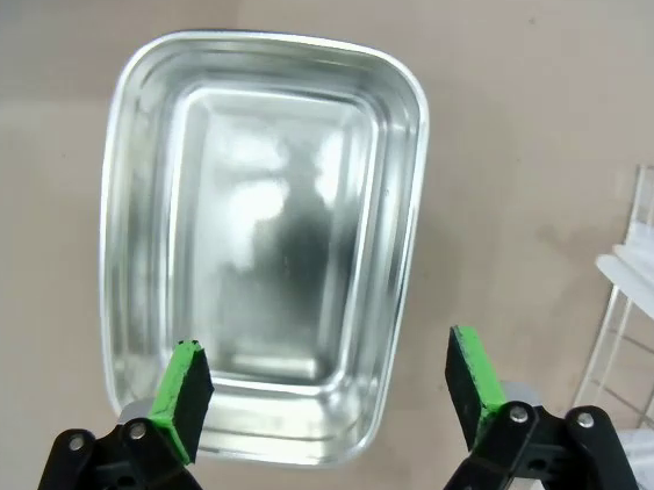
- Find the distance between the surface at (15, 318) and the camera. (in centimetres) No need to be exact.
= 22
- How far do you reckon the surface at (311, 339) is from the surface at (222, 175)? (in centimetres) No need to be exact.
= 10
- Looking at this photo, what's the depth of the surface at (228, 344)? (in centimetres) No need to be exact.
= 23
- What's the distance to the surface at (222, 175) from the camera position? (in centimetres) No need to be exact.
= 21
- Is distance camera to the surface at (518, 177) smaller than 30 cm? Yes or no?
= Yes.
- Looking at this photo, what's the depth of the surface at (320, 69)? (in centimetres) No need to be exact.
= 19
